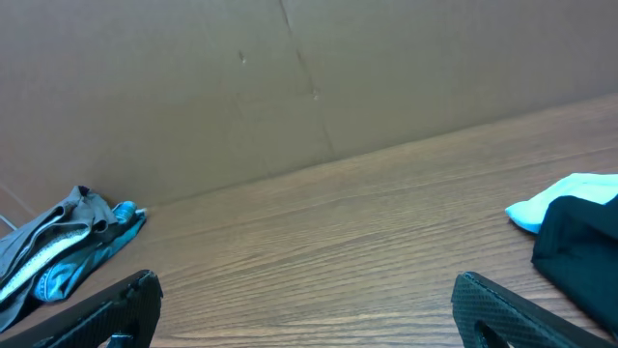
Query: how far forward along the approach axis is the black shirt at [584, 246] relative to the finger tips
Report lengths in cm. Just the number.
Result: 14.6
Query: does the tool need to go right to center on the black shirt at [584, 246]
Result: yes
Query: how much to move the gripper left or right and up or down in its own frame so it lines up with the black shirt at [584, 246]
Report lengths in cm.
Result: right: 23.7, then down: 9.6
